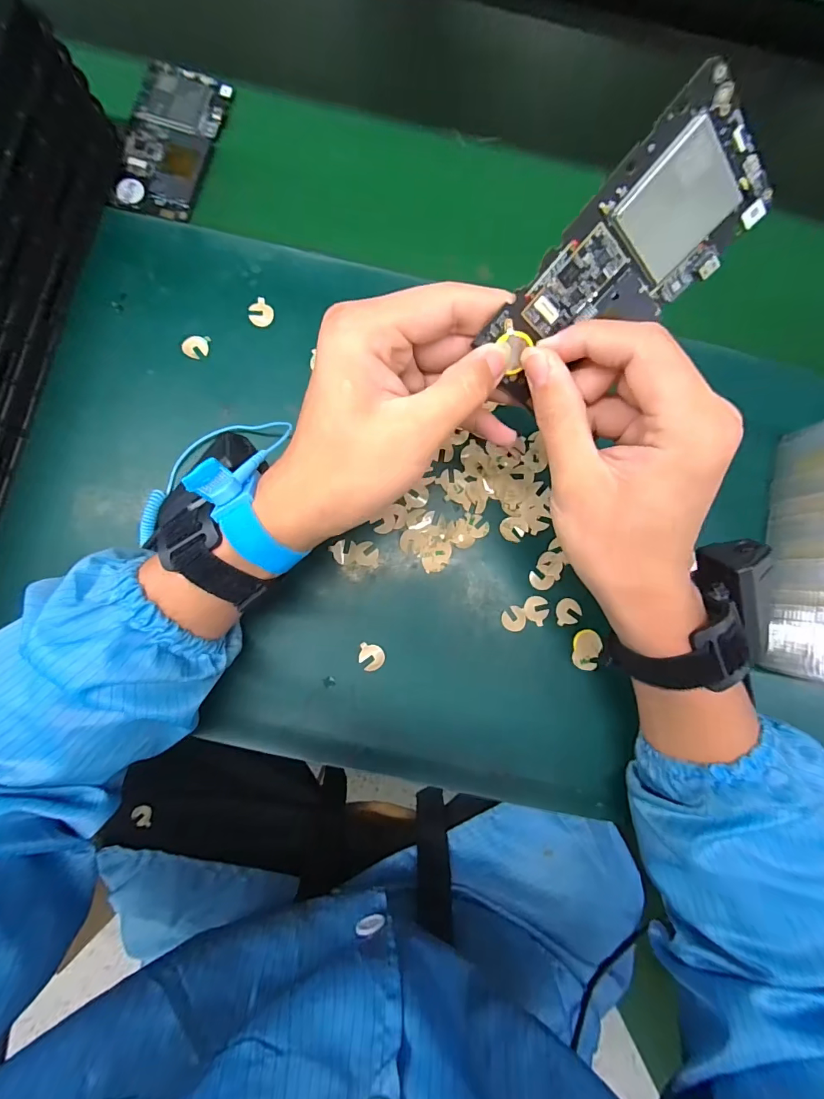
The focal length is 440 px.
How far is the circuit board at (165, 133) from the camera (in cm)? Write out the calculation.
Edges: (195, 71), (142, 214)
True size ≈ 11.8 cm
Apparent size = √((195 − 142)² + (214 − 71)²) = 153 px
Depth = focal length × true size ÷ apparent size = 440 × 11.8 ÷ 153 = 33.9 cm
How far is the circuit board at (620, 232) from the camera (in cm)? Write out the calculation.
Edges: (720, 56), (477, 345)
True size ≈ 16.9 cm
Apparent size = √((720 − 477)² + (345 − 56)²) = 378 px
Depth = focal length × true size ÷ apparent size = 440 × 16.9 ÷ 378 = 19.7 cm
